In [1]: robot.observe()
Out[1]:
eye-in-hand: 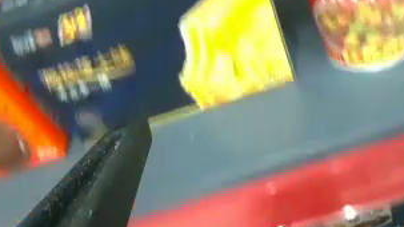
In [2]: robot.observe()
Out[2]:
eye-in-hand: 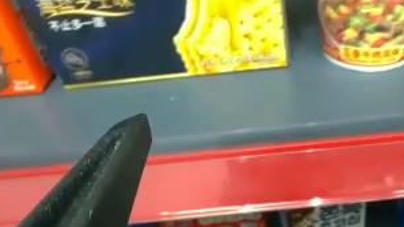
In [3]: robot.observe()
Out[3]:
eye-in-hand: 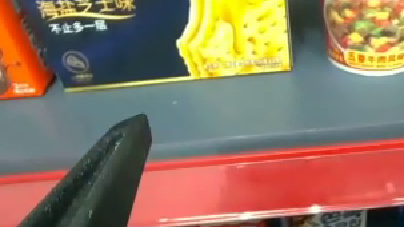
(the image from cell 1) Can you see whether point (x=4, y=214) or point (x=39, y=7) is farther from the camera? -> Point (x=4, y=214)
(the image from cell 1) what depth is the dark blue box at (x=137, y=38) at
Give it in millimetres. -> 277 mm
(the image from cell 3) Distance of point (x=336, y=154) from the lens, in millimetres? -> 243 mm
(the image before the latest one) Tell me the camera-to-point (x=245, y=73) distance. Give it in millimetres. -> 311 mm
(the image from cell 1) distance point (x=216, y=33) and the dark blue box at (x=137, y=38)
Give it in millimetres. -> 47 mm
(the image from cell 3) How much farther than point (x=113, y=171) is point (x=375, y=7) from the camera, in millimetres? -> 144 mm
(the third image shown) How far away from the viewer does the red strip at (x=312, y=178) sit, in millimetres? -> 248 mm
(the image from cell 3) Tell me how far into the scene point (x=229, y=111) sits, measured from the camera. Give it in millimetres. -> 282 mm
